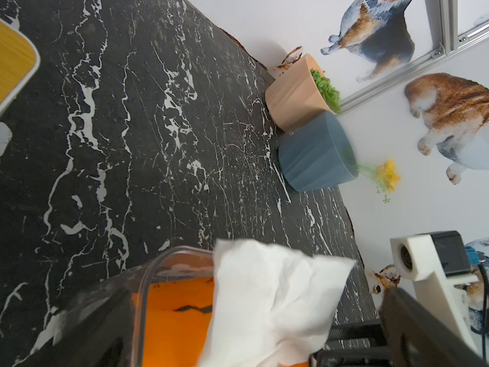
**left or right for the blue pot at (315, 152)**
Pretty sure it's right.

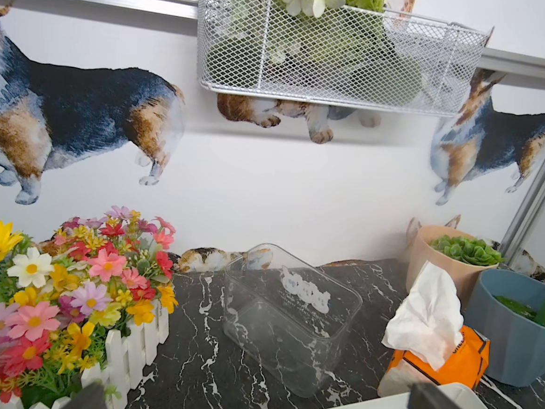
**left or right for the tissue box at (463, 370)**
Pretty sure it's right.

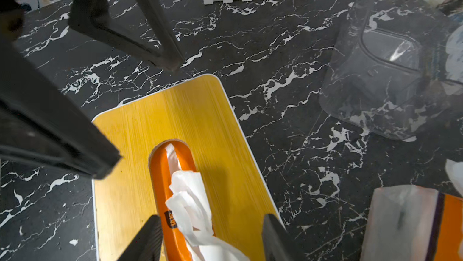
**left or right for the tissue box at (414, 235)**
Pretty sure it's right.

